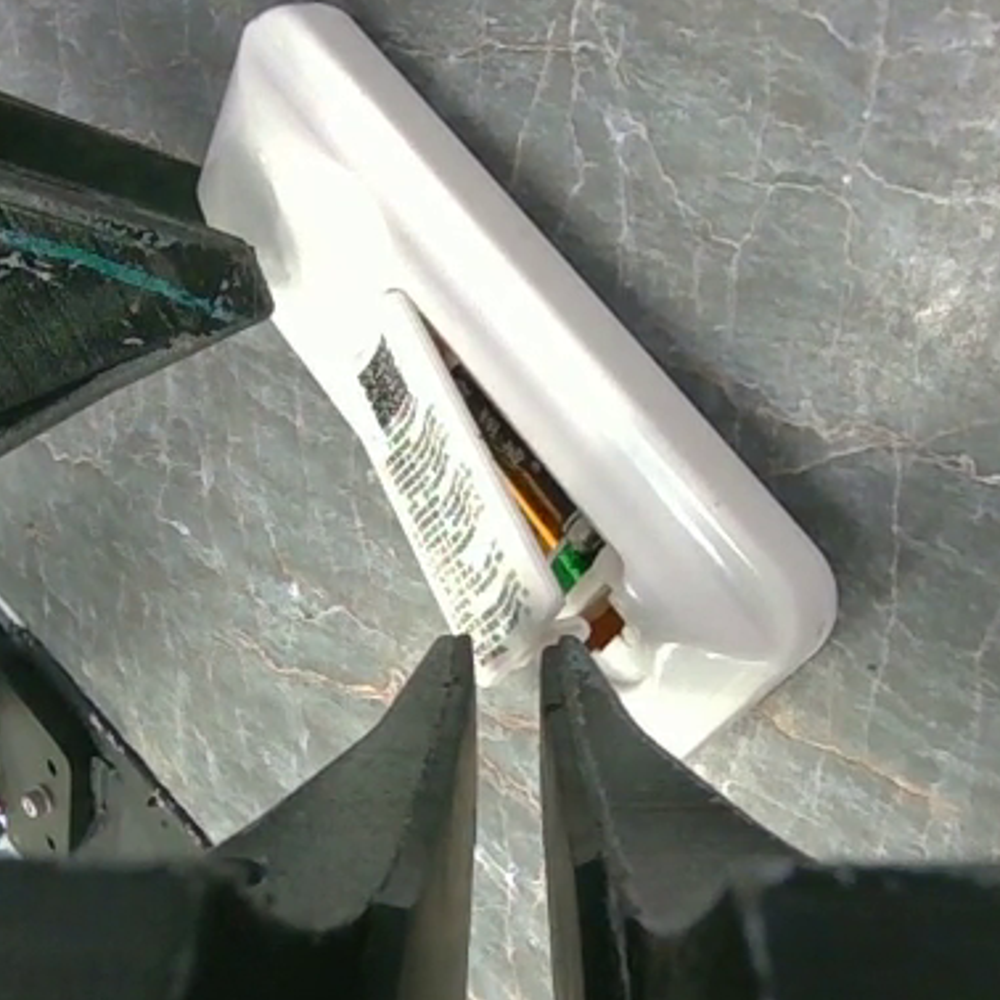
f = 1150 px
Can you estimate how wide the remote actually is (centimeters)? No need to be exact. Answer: 4
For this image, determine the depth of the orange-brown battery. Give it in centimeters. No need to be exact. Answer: 16
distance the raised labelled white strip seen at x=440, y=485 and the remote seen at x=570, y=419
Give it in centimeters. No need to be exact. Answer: 2
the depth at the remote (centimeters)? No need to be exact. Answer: 15
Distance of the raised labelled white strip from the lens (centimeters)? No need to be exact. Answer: 16
